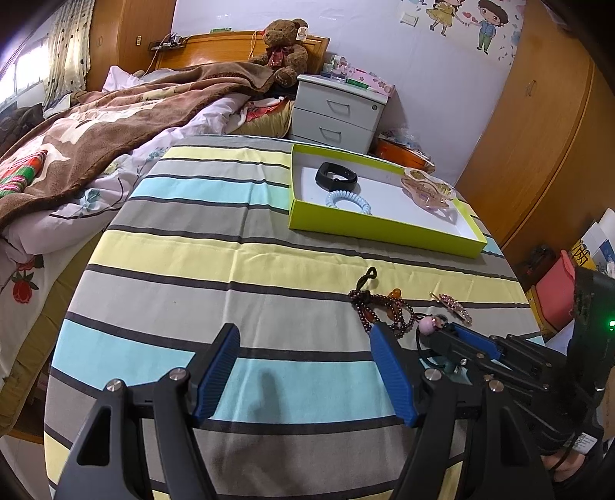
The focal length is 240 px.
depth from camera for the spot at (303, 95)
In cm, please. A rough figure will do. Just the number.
85
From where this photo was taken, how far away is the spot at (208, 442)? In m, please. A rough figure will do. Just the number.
0.10
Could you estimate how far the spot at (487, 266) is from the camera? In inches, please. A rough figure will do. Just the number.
11
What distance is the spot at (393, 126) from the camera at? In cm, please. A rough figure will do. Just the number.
119
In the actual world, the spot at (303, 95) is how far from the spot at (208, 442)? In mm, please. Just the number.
1139
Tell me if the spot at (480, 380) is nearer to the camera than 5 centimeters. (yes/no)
No.
